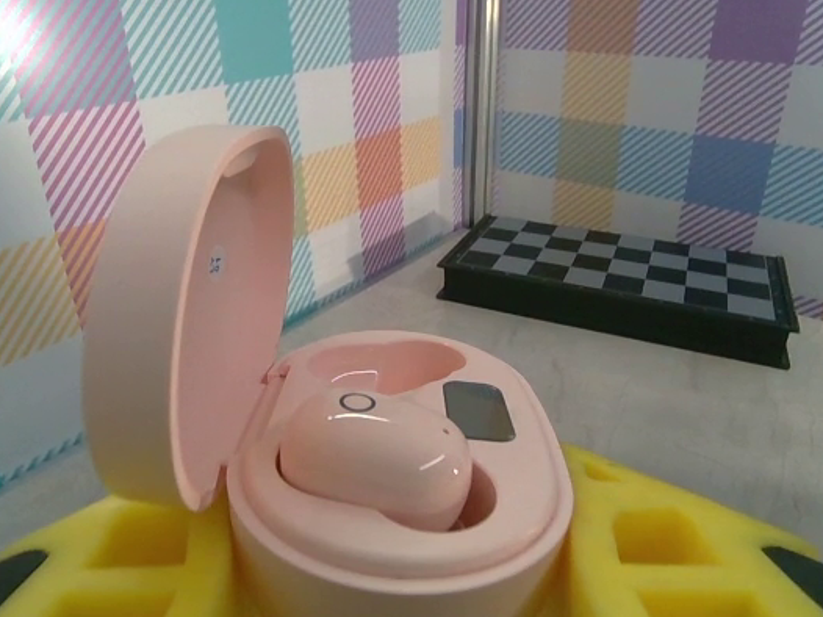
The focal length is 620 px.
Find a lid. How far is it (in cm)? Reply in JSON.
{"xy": [174, 415], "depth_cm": 5.6}
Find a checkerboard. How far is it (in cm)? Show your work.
Pixel: (672, 273)
Edges: (477, 236), (773, 289)
Size in pixels = √((773 − 477)² + (289 − 236)²) = 301 px
Physical size ≈ 32.5 cm
Depth = focal length × physical size ÷ size in pixels = 620 × 32.5 ÷ 301 = 66.9 cm
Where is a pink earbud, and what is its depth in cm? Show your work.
Pixel: (371, 450)
Edges: (288, 424), (470, 484)
Size in pixels = √((470 − 288)² + (484 − 424)²) = 192 px
Physical size ≈ 2.1 cm
Depth = focal length × physical size ÷ size in pixels = 620 × 2.1 ÷ 192 = 6.8 cm
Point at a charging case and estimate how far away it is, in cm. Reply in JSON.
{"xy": [222, 406], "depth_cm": 8.4}
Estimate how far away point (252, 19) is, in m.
0.570
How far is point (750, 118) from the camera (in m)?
0.706
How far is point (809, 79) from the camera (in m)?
0.659
